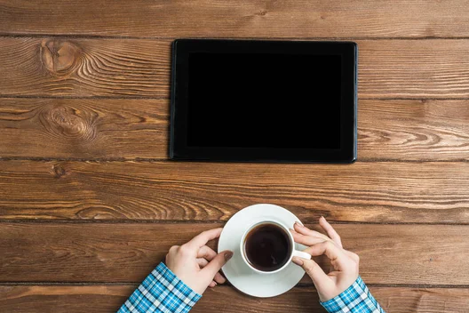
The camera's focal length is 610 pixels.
The white saucer appears at a camera distance of 864 mm.
Straight-line distance, the white coffee cup at pixel column 290, row 247 to the white saucer at pixel column 239, row 265: 94 mm.
The distance between the lens and the white coffee cup is 810 mm.
The tablet appears at a camera distance of 887 mm.
The Euclidean distance from the tablet at pixel column 264, row 101 to the black tablet frame at pixel column 262, row 153 measures 74 mm.
